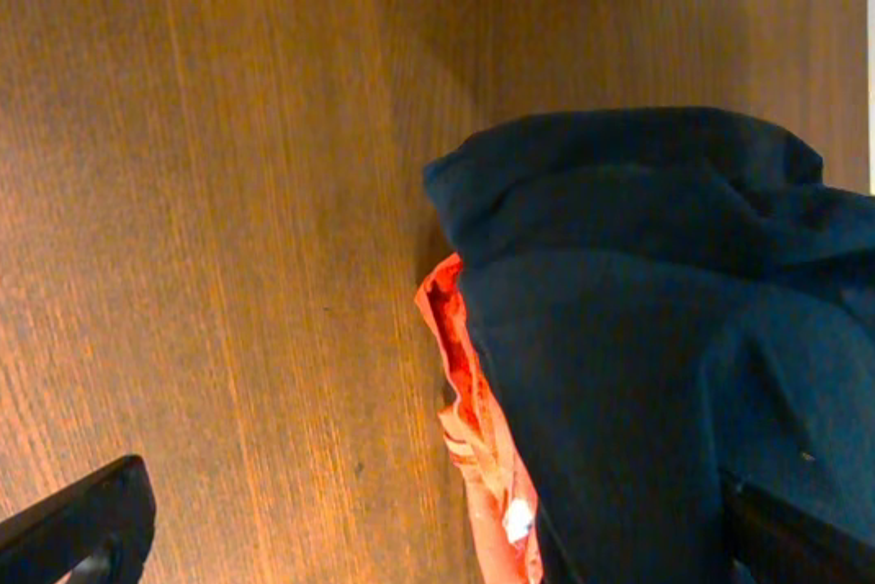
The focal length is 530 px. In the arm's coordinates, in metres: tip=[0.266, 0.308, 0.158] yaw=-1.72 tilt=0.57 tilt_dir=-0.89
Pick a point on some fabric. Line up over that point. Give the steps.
Fabric: pixel (499, 489)
Where the gripper would land: (267, 350)
Offset right in the picture: about 0.117 m
Offset up in the picture: about -0.077 m
Picture right, in the arm's axes = (cos(yaw), sin(yaw)) = (cos(-1.72), sin(-1.72)) = (-0.149, -0.989)
Picture up, in the arm's axes = (-sin(yaw), cos(yaw)) = (0.989, -0.149)
Move = offset right * picture right + offset up * picture up = 0.117 * (-0.149, -0.989) + (-0.077) * (0.989, -0.149) = (-0.094, -0.104) m
Target = tip + move = (0.266, 0.308) + (-0.094, -0.104) = (0.172, 0.204) m
Distance to move = sqrt((-0.094)^2 + (-0.104)^2) = 0.140 m
Lined up to begin with (within 0.02 m)? 0.140 >= 0.02, so no
